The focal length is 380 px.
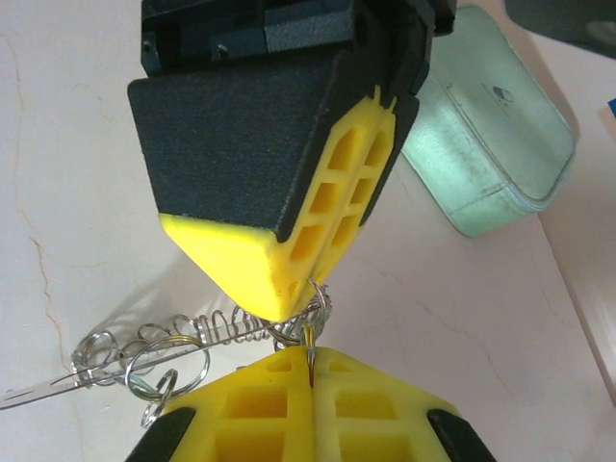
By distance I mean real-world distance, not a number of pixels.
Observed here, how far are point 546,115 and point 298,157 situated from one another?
55.6cm

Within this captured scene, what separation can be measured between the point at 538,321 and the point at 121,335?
487 mm

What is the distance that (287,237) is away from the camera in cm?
7.9

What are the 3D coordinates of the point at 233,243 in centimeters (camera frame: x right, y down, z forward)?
(-1.5, 0.3, 7.9)

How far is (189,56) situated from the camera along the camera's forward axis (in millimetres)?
87

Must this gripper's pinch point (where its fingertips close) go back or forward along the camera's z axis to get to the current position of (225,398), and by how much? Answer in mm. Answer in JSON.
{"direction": "back", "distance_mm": 26}

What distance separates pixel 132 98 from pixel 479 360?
42.3 centimetres

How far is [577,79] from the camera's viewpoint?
571 mm

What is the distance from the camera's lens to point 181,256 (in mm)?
277

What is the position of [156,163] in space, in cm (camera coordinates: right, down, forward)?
(-3.5, -1.6, 8.7)

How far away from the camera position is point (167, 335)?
254 millimetres

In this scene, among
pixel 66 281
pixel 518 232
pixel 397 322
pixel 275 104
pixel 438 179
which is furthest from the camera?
pixel 518 232

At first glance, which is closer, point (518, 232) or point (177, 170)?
point (177, 170)

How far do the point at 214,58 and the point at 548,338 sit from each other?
0.548m

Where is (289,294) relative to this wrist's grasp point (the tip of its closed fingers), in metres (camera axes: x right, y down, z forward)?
(-0.006, -0.018, 0.000)

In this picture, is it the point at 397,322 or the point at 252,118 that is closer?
the point at 252,118

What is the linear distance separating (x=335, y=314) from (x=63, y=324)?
202 mm

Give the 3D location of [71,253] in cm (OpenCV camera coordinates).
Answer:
(-15.1, 1.5, 24.2)

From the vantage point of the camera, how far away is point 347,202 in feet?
0.322

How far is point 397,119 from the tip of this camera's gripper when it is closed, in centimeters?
6.7

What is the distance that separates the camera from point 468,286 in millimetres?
435

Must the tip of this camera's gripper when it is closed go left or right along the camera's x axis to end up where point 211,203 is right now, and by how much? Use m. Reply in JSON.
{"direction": "left", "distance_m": 0.022}

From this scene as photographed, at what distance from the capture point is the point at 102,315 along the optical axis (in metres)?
0.238

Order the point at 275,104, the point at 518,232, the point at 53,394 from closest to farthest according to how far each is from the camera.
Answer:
the point at 275,104, the point at 53,394, the point at 518,232

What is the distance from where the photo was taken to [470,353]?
39.8 centimetres

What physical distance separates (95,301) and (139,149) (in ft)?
0.388
